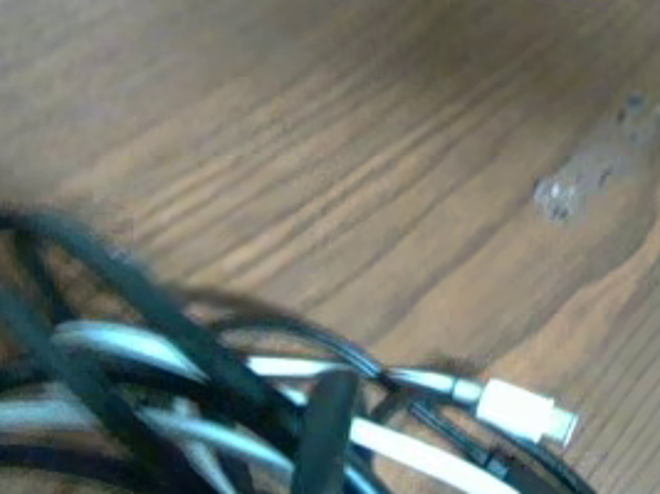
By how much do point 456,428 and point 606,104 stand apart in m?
0.141

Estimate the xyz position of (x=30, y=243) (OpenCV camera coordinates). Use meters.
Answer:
(-0.073, -0.001, 0.192)

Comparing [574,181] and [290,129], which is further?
[574,181]

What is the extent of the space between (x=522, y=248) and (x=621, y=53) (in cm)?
10.4

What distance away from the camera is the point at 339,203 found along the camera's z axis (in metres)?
0.233

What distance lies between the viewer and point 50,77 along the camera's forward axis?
21.4 cm

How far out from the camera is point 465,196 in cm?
25.2

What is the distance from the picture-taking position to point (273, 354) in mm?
207

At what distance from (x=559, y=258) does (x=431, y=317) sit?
54 mm

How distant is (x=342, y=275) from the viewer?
22.4 cm

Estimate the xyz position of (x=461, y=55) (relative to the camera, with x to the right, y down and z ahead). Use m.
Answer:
(0.044, -0.064, 0.276)

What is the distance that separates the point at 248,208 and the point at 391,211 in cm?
4.4

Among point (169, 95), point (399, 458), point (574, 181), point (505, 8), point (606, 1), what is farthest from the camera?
point (606, 1)

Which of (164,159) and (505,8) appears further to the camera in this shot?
(505,8)

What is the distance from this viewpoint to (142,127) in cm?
21.9

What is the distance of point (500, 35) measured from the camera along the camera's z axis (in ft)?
0.940

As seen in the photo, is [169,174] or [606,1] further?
[606,1]

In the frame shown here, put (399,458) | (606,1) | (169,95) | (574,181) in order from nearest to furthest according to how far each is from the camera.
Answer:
(399,458), (169,95), (574,181), (606,1)

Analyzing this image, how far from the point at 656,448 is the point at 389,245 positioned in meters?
0.102

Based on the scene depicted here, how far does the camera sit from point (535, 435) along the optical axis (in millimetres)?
225

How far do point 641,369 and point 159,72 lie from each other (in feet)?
0.561

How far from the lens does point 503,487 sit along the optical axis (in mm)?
212

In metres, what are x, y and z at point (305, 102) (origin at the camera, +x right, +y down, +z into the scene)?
(-0.008, -0.043, 0.243)
